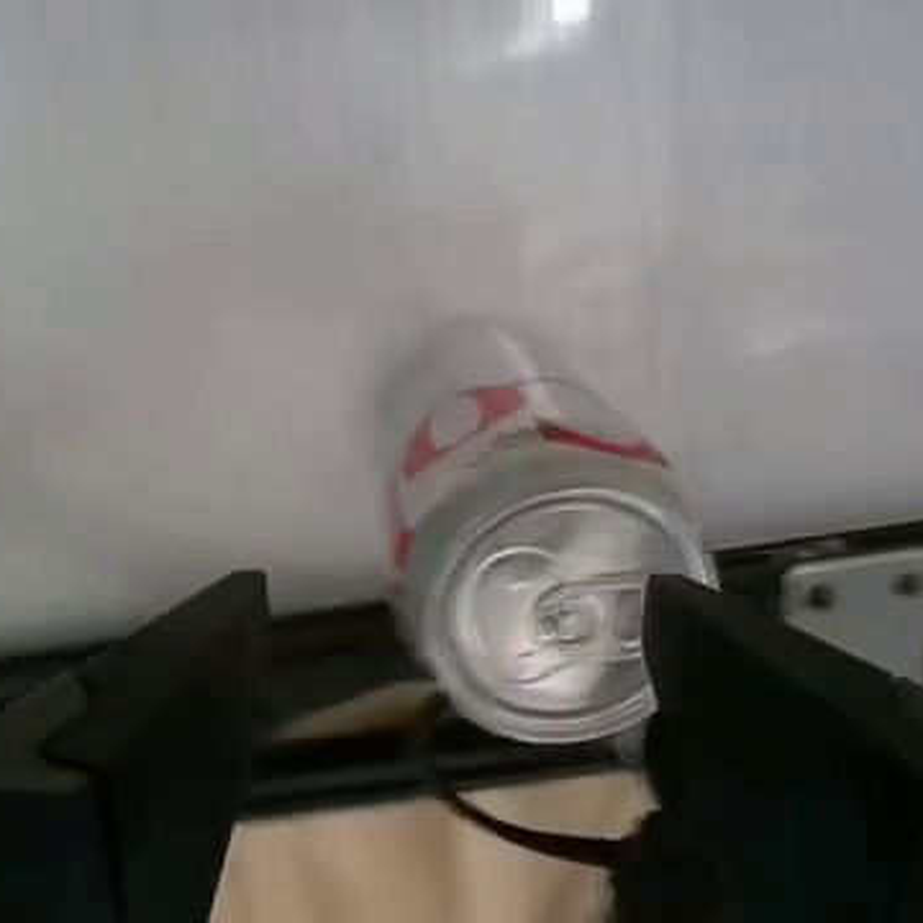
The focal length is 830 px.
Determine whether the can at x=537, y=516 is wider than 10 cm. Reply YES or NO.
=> NO
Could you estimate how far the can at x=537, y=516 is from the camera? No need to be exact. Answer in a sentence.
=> Along the camera's viewing axis, the can at x=537, y=516 is 0.15 m out.
